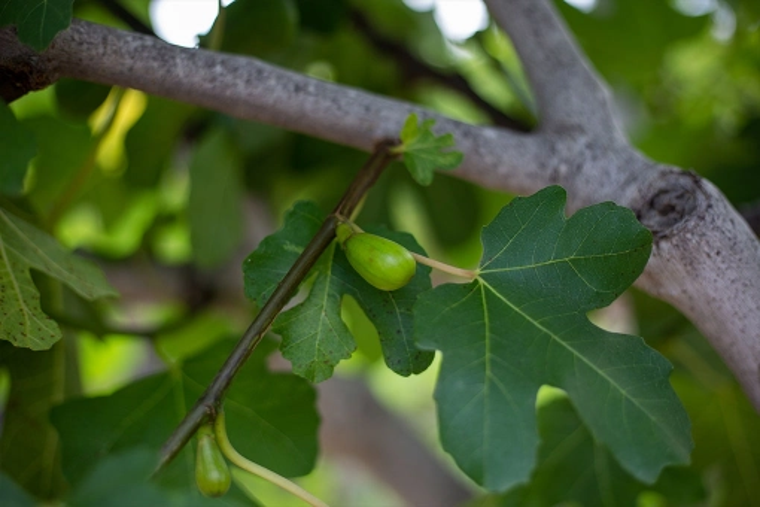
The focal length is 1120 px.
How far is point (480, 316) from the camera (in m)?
0.454
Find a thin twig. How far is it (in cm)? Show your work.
Pixel: (276, 304)
Edges: (157, 471), (389, 140)
Size in pixels = √((389 − 157)² + (471 − 140)²) = 404 px
Actual size ≈ 16.2 cm
Distance = focal length × actual size / size in pixels = 1120 × 16.2 / 404 = 44.9 cm
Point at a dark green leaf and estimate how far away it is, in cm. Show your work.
Pixel: (549, 345)
Edges: (528, 199), (528, 476)
Size in pixels = 476 − 199 = 277 px
Actual size ≈ 11.0 cm
Distance = focal length × actual size / size in pixels = 1120 × 11.0 / 277 = 44.5 cm
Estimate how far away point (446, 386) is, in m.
0.425
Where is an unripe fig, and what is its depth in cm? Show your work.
Pixel: (377, 258)
Edges: (336, 231), (410, 279)
Size in pixels = √((410 − 336)² + (279 − 231)²) = 88 px
Actual size ≈ 3.6 cm
Distance = focal length × actual size / size in pixels = 1120 × 3.6 / 88 = 45.8 cm
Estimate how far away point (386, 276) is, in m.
0.456
